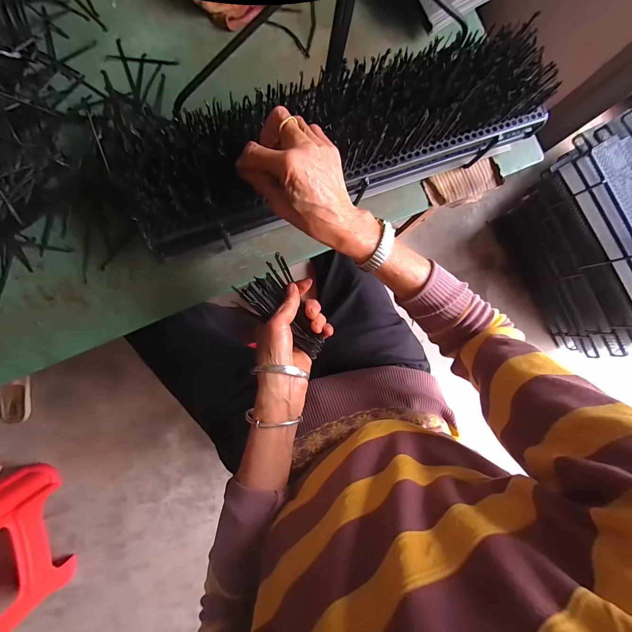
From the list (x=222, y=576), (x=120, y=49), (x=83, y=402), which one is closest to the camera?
(x=222, y=576)

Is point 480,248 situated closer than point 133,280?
No

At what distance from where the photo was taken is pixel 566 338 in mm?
1134

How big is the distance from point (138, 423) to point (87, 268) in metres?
0.74

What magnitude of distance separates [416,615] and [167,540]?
122.2 centimetres

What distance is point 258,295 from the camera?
32.7 centimetres

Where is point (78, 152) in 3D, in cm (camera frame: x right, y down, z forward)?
(-34.7, -23.9, 41.0)

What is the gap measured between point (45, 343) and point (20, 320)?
0.05 m

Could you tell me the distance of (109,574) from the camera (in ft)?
2.98

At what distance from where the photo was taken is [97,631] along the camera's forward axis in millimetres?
921

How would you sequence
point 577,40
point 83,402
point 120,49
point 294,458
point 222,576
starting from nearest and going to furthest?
point 222,576
point 294,458
point 120,49
point 83,402
point 577,40

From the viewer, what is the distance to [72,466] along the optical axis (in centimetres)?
90.4

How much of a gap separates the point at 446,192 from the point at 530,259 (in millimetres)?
871

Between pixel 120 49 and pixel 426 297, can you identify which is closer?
pixel 426 297

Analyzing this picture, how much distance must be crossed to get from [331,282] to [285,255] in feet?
0.42

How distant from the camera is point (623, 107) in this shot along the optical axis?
1.22m

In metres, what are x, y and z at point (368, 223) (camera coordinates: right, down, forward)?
(0.055, -0.098, 0.297)

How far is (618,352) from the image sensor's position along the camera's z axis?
961mm

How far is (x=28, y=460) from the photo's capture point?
884 millimetres

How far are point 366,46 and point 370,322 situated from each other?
0.48 metres

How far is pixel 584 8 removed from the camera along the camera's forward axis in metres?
1.03

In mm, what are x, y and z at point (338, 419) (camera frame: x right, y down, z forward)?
(29, 132, 358)

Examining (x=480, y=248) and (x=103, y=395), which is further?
(x=480, y=248)
